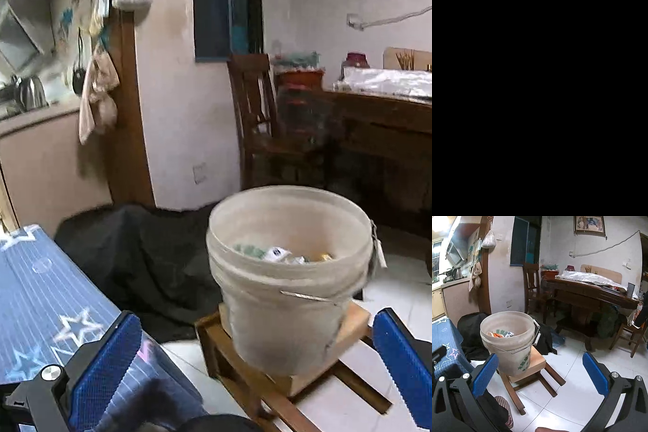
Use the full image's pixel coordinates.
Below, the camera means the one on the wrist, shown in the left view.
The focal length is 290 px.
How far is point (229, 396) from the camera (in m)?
0.717
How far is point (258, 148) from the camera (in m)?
1.583
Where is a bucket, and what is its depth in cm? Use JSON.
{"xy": [287, 278], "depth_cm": 33.4}
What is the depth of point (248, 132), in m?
1.589
